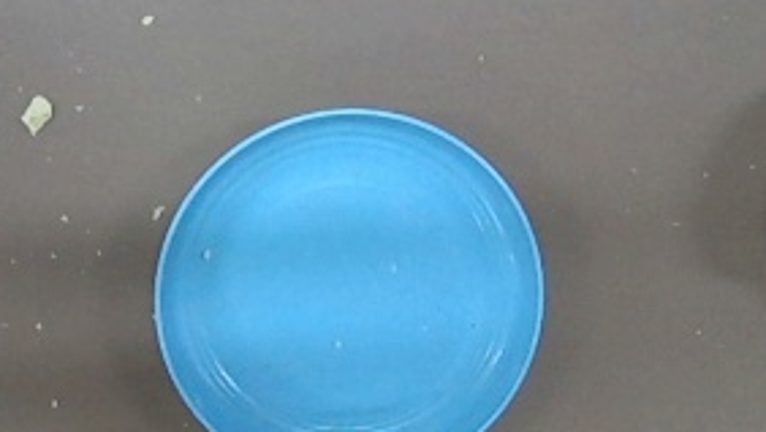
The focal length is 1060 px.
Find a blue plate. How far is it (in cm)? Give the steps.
Location: (349, 294)
Opposite edges: (156, 297), (541, 297)
Size in the image = 541 - 156 = 385 px
Actual size: about 19.8 cm
Distance from the camera = focal length * actual size / size in the image = 1060 * 19.8 / 385 = 54.5 cm
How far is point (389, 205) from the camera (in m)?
0.548
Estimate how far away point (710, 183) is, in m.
0.552
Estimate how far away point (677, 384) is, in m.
0.567
